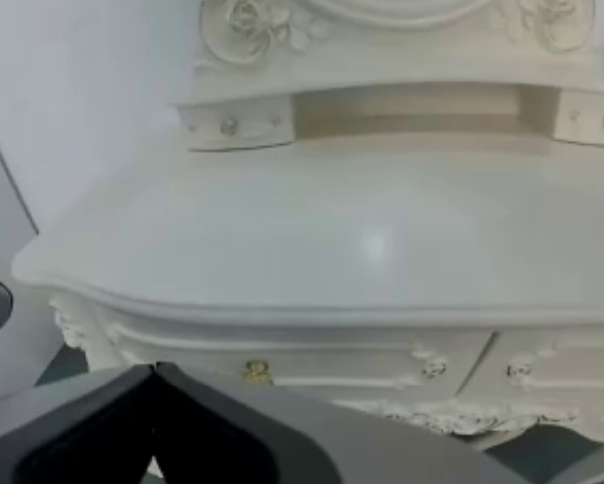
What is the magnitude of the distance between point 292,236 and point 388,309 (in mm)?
106

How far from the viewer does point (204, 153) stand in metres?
0.465

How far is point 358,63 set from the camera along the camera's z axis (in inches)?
18.44

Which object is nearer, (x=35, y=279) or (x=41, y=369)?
(x=35, y=279)

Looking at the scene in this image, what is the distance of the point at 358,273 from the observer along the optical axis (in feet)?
0.867

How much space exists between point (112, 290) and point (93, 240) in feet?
0.306

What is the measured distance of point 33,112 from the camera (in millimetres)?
549

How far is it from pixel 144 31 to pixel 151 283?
19.44 inches

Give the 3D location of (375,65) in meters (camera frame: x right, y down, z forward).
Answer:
(0.119, -0.244, 0.449)

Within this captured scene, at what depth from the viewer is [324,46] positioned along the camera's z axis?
1.551ft

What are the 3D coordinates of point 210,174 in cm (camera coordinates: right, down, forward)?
(-11.5, -8.9, 40.7)

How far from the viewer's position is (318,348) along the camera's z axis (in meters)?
0.289

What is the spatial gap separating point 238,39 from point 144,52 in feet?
0.638

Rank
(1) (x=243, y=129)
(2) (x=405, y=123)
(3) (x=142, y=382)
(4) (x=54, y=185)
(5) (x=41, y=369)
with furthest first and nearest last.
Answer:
(5) (x=41, y=369) > (4) (x=54, y=185) > (2) (x=405, y=123) > (1) (x=243, y=129) > (3) (x=142, y=382)

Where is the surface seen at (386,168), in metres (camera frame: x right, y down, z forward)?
(0.102, -0.085, 0.399)

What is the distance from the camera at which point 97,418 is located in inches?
2.51

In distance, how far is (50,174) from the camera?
0.659m

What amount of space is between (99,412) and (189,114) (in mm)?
446

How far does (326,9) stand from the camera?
0.433 meters

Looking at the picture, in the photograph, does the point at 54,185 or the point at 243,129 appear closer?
the point at 243,129

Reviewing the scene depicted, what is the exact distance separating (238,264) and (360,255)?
3.95 inches

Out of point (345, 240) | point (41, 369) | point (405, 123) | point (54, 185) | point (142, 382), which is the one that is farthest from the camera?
point (41, 369)

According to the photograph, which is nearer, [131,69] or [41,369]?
[131,69]
